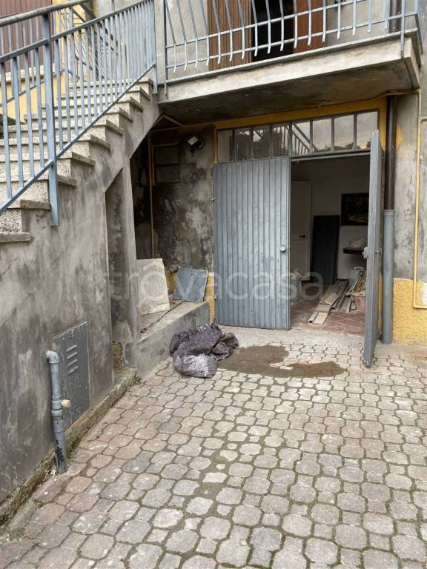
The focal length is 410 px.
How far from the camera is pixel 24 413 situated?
266cm

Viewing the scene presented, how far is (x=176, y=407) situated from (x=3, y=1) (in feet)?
23.5

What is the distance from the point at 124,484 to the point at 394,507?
5.79ft

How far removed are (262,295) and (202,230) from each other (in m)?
1.46

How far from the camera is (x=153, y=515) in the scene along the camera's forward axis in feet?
8.25

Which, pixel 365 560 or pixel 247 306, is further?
pixel 247 306

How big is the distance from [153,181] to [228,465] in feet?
16.9

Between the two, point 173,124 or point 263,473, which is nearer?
point 263,473

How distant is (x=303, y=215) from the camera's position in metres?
10.6

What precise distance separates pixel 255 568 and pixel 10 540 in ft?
4.60

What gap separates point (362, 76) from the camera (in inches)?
184

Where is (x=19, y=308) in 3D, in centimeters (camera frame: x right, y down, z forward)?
(-124, 15, 262)

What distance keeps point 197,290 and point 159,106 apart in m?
2.83

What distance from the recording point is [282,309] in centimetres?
634

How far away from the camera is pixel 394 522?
2410 millimetres

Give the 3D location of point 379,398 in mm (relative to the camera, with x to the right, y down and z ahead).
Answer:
(1639, 1126, 4039)

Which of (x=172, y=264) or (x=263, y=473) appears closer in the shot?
(x=263, y=473)

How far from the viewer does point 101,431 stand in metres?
3.55

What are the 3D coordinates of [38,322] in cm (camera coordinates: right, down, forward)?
(-121, 26, 282)

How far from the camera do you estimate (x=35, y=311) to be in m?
2.79

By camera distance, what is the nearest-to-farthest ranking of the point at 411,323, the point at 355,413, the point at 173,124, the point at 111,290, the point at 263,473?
the point at 263,473 < the point at 355,413 < the point at 111,290 < the point at 411,323 < the point at 173,124

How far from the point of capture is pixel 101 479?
2891 millimetres

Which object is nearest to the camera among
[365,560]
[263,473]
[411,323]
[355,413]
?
[365,560]
